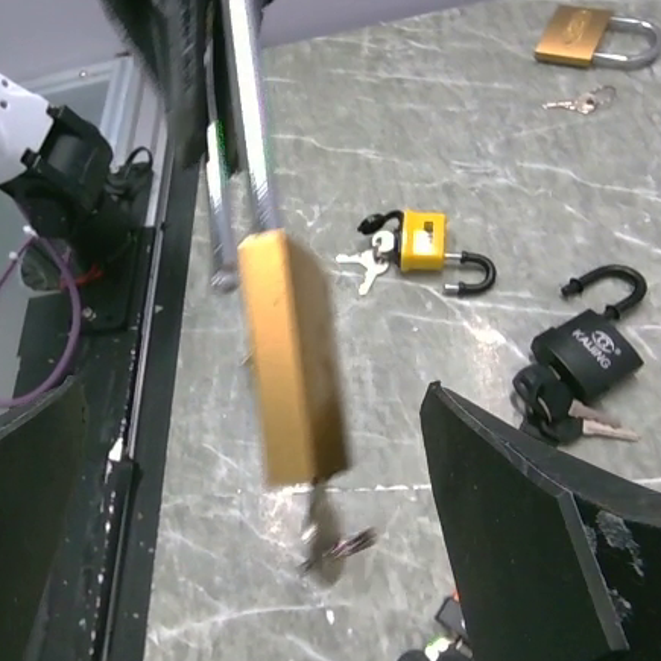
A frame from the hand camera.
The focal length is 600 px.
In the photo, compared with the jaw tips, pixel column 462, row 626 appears lower.
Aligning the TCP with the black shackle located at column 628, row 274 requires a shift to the right.
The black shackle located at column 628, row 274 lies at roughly 44.4 cm from the camera.
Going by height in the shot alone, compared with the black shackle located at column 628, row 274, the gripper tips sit lower.
